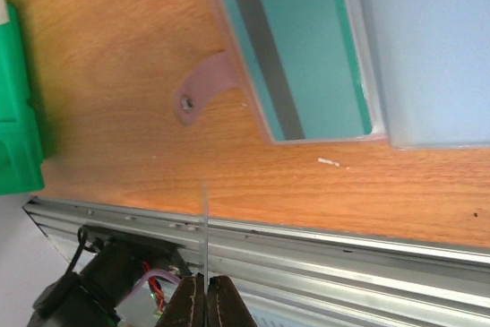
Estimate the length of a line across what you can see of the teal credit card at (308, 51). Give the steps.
Actual size ≈ 5.5 cm
Opposite edges: (246, 67), (353, 41)
Apparent size = √((353 - 246)² + (67 - 41)²) = 110 px
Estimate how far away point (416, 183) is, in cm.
18.0
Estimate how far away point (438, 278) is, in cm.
21.5
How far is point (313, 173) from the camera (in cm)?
21.5
